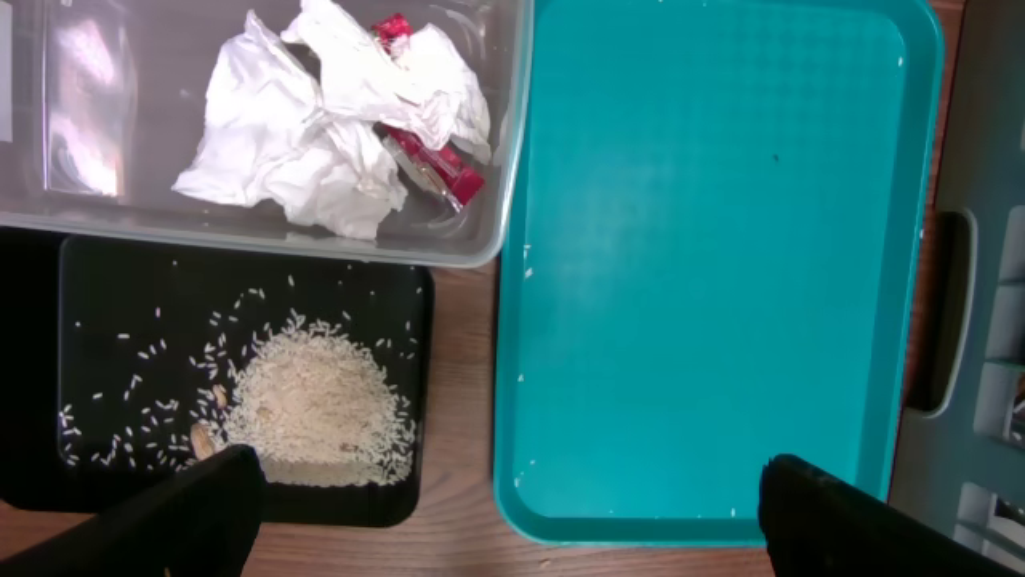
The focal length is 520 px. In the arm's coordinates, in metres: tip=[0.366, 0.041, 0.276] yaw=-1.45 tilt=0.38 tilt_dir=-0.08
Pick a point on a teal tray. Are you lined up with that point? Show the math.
Teal tray: pixel (710, 255)
Spot straight below the gripper: (482, 303)
Error right in the image ≈ 0.166 m
Error up in the image ≈ 0.035 m
Image right, in the arm's axes = (cos(yaw), sin(yaw)) = (cos(-1.45), sin(-1.45)) = (0.121, -0.993)
Image up, in the arm's axes = (-sin(yaw), cos(yaw)) = (0.993, 0.121)
Move = error right · image right + error up · image up = 0.166 · (0.121, -0.993) + 0.035 · (0.993, 0.121) = (0.055, -0.161) m
Target = tip + move = (0.366, 0.041) + (0.055, -0.161) = (0.421, -0.120) m
Distance to move = √(0.055² + (-0.161)²) = 0.170 m
Lined up (within 0.02 m)? 0.170 ≥ 0.02, so no
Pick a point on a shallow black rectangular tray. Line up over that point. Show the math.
Shallow black rectangular tray: pixel (108, 279)
Spot straight below the gripper: (482, 303)
Error right in the image ≈ -0.258 m
Error up in the image ≈ 0.016 m
Image right, in the arm's axes = (cos(yaw), sin(yaw)) = (cos(-1.45), sin(-1.45)) = (0.121, -0.993)
Image up, in the arm's axes = (-sin(yaw), cos(yaw)) = (0.993, 0.121)
Move = error right · image right + error up · image up = -0.258 · (0.121, -0.993) + 0.016 · (0.993, 0.121) = (-0.015, 0.258) m
Target = tip + move = (0.366, 0.041) + (-0.015, 0.258) = (0.351, 0.299) m
Distance to move = √((-0.015)² + 0.258²) = 0.258 m
Already lined up (within 0.02 m)? 0.258 ≥ 0.02, so no
